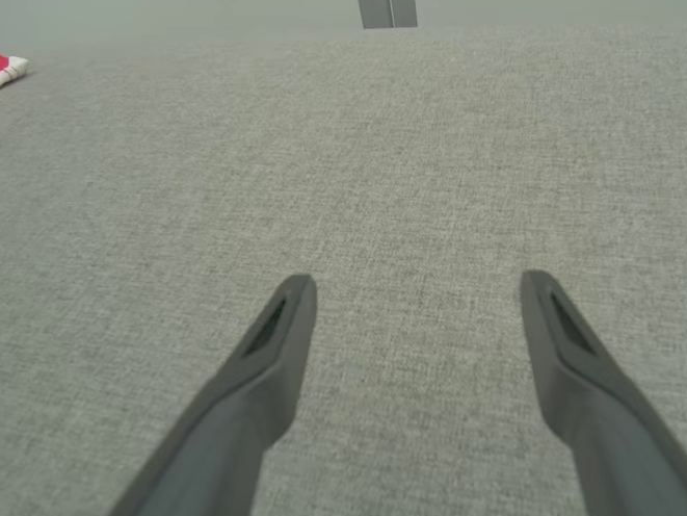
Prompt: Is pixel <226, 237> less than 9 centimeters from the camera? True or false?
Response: False.

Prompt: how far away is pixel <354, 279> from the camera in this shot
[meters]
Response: Maybe 0.158 meters.

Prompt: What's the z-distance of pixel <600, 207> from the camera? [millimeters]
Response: About 159 millimeters.

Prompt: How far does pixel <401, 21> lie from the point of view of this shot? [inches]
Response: 24.5 inches.

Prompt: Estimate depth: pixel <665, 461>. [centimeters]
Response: Estimated at 6.3 centimeters.

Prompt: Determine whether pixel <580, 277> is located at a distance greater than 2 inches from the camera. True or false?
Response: True.

